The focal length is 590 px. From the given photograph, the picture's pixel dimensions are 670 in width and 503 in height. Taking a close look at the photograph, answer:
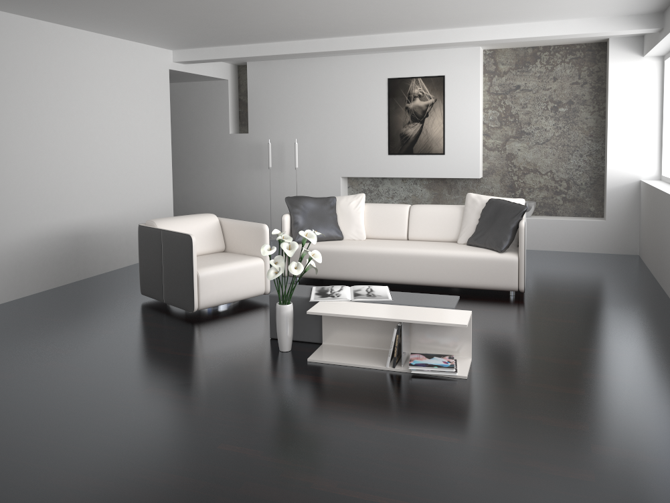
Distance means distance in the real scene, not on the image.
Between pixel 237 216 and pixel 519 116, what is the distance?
164 inches

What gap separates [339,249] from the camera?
5.51 meters

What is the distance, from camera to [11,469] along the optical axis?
2606 millimetres

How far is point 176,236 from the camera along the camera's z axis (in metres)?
4.65

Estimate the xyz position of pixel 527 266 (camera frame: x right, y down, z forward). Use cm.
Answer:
(205, 16, 633)

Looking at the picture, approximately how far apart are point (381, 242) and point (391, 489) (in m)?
3.48

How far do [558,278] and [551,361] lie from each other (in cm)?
228

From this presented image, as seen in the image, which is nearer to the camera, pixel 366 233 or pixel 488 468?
pixel 488 468

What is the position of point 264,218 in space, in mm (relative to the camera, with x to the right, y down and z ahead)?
(-1021, -485, 8487)

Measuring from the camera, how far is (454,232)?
5722 mm

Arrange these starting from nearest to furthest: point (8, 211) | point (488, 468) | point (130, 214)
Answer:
point (488, 468)
point (8, 211)
point (130, 214)

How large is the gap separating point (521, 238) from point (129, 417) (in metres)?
3.37

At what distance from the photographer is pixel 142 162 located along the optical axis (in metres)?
6.70

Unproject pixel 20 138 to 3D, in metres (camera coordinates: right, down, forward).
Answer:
(-2.79, -1.00, 5.15)

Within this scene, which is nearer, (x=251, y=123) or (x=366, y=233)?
(x=366, y=233)

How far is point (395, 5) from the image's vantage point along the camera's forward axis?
4.79 meters

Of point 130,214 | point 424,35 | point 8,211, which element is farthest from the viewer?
point 130,214

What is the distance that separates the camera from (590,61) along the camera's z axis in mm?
6884

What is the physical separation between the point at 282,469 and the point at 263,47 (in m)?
5.22

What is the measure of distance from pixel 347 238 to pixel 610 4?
3171 mm

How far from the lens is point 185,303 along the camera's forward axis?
4.68 meters

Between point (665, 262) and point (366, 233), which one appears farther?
point (366, 233)

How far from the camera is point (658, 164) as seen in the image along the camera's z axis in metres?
6.60
